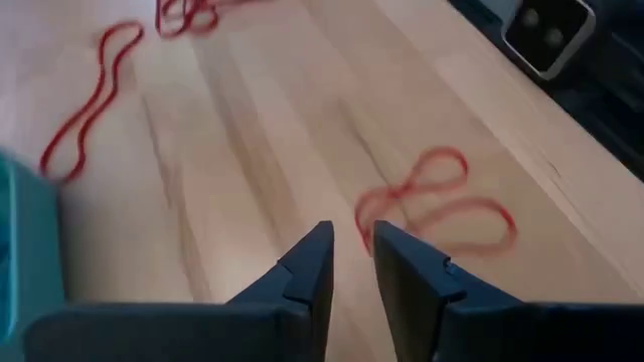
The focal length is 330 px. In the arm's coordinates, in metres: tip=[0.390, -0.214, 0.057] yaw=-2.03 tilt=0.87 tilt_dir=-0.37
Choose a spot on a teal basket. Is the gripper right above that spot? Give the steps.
Teal basket: pixel (32, 295)
Where the gripper would land: (358, 280)
Error right in the image ~ -0.148 m
Error up in the image ~ -0.008 m
Image right, in the arm's axes = (cos(yaw), sin(yaw)) = (cos(-2.03), sin(-2.03)) = (-0.443, -0.896)
Image up, in the arm's axes = (-sin(yaw), cos(yaw)) = (0.896, -0.443)
Move = error right * image right + error up * image up = -0.148 * (-0.443, -0.896) + (-0.008) * (0.896, -0.443) = (0.058, 0.136) m
Goal = tip + move = (0.390, -0.214) + (0.058, 0.136) = (0.448, -0.078) m
Length of the move = sqrt(0.058**2 + 0.136**2) = 0.148 m
Lined up (within 0.02 m)? 0.148 >= 0.02, so no
